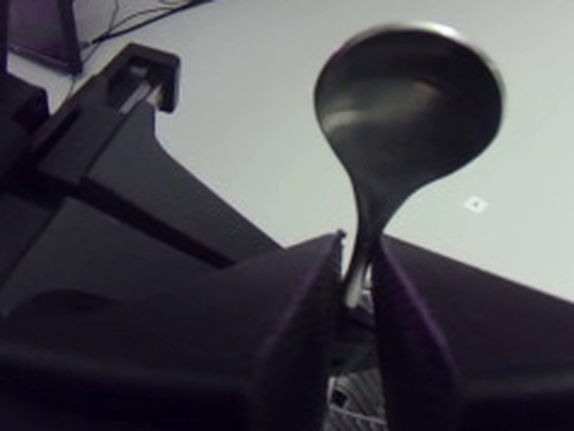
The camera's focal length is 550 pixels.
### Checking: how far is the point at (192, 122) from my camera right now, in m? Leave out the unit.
0.69

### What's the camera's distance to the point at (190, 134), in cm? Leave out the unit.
67

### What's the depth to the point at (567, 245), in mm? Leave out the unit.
400

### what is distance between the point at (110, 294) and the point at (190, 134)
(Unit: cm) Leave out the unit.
59

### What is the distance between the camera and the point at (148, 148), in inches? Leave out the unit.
5

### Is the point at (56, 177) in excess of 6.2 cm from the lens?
yep

